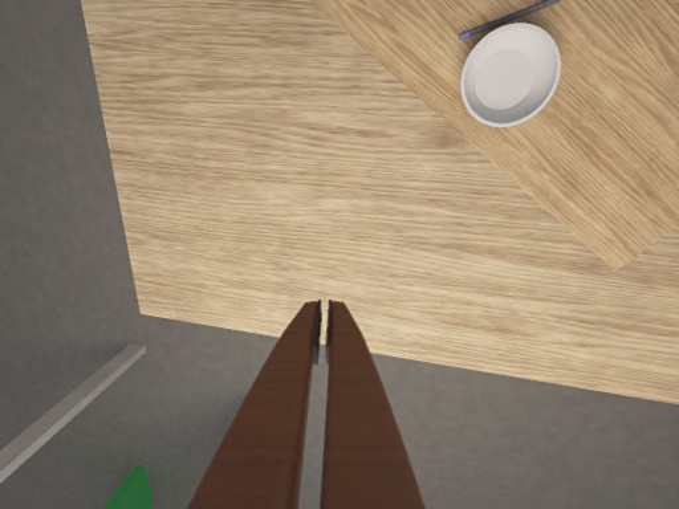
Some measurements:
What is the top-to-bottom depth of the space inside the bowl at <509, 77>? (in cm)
2.1
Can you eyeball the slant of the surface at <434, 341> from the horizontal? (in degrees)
0
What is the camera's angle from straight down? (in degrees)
24
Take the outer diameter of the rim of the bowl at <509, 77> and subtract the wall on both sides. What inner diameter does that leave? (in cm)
9.3
